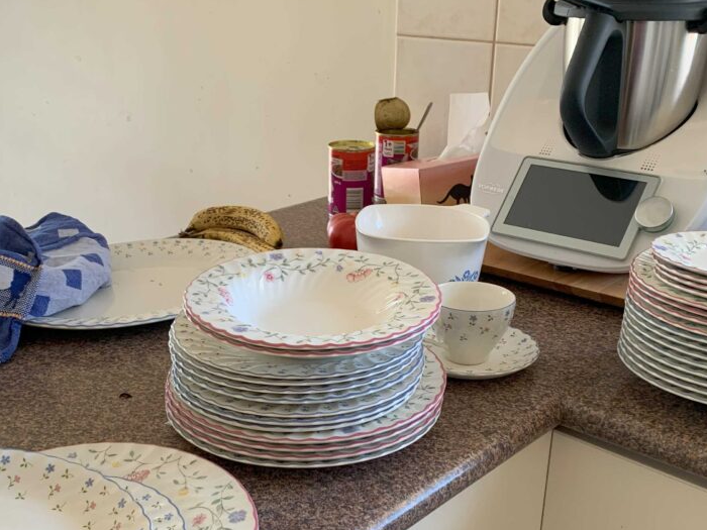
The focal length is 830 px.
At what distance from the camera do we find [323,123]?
7.70 ft

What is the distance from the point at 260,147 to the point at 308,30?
0.36m

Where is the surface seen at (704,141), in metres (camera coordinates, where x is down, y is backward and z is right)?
(-0.15, -0.99, 0.42)

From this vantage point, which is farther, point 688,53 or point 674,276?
point 688,53

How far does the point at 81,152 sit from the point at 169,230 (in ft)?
1.16

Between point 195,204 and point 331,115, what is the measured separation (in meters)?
0.51

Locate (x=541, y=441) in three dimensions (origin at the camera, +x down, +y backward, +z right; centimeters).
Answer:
(17, -80, 18)

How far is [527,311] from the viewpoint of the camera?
1.00 meters

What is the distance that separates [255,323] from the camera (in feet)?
2.37

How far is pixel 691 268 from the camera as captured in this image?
74 centimetres

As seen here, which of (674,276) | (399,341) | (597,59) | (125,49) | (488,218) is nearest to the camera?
(399,341)

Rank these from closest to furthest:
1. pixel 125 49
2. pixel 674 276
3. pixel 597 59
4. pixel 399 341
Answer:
pixel 399 341, pixel 674 276, pixel 597 59, pixel 125 49

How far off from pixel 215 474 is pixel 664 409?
42cm

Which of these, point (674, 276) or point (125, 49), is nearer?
point (674, 276)

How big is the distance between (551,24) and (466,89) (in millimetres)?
376

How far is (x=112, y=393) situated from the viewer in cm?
79

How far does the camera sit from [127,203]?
2.55 meters

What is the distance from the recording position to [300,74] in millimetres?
2316

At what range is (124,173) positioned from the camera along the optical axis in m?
2.52

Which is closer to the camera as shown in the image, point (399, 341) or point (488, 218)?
point (399, 341)

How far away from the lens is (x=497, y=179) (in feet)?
3.63

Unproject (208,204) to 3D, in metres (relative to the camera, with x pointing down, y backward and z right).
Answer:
(-0.18, -2.50, -0.43)

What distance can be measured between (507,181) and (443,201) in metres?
0.14
